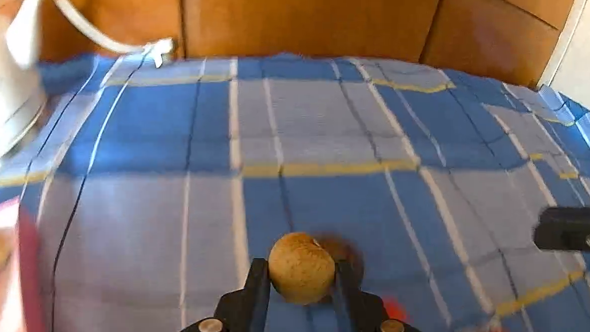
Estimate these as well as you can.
- Width of the small round tan fruit at (300, 266) greater than 0.016 m?
A. No
B. Yes
- B.
- Could you check which is nearer to the camera, the blue checked cloth or the small round tan fruit at (300, 266)?
A. the small round tan fruit
B. the blue checked cloth
- A.
- how far between the blue checked cloth at (155, 180) and the small round tan fruit at (300, 266)
A. 0.265 m
B. 0.173 m
C. 0.618 m
D. 0.404 m
- B.
